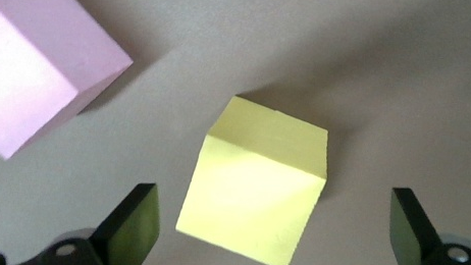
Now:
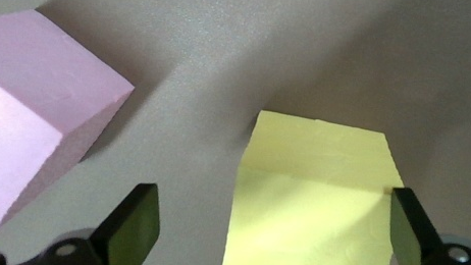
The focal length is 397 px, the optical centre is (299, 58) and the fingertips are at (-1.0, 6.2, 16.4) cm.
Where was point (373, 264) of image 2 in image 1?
[294, 224]
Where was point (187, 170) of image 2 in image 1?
[164, 135]
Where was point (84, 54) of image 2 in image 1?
[97, 29]
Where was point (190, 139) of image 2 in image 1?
[171, 110]
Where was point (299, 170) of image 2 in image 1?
[252, 147]
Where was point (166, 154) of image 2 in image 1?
[150, 120]
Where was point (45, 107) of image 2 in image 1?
[67, 69]
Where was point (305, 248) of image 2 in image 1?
[245, 203]
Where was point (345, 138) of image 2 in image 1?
[294, 128]
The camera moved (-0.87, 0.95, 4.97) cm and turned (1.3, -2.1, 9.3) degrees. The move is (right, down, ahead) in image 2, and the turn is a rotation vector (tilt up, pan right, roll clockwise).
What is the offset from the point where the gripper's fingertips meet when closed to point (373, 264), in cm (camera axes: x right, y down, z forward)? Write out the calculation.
Match in image 1: (294, 224)
Lens distortion: small
Without the rotation = (294, 224) rotated by (-1.3, 2.1, -9.3) degrees = (336, 232)
Parallax in x = 336 - 373 = -37 px
Pixels from centre = 336 - 299 = 37 px
Depth = (focal length * move right - pixels from centre * move ahead) / parallax = (397 * (-0.87) - 37 * 4.97) / (-37) = (-345.39 - 183.89) / (-37) = -529.28 / (-37) = 14.3 cm
Right of the camera = (x - centre x) * depth / focal length = (373 - 299) * 14.3 / 397 = 2.7 cm
Down from the camera = (y - centre y) * depth / focal length = (264 - 58) * 14.3 / 397 = 7.4 cm
Offset = (right, down, depth) - fingertips = (2.7, 7.4, 14.3) - (-1.0, 6.2, 16.4) = (3.7, 1.2, -2.1) cm
Between the fingers? maybe
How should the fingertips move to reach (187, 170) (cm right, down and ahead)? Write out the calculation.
Match in image 1: (164, 135)
Lens distortion: small
Without the rotation = (164, 135) rotated by (-1.3, 2.1, -9.3) degrees = (194, 163)
Parallax in x = 194 - 187 = 7 px, too small to triangulate
Depth by eye ~ 21.2 cm
Right of the camera = (x - centre x) * depth / focal length = (187 - 299) * 21.2 / 397 = -6.0 cm
Down from the camera = (y - centre y) * depth / focal length = (170 - 58) * 21.2 / 397 = 6.0 cm
Offset = (right, down, depth) - fingertips = (-6.0, 6.0, 21.2) - (-1.0, 6.2, 16.4) = (-5.0, -0.2, 4.8) cm
Between the fingers? no
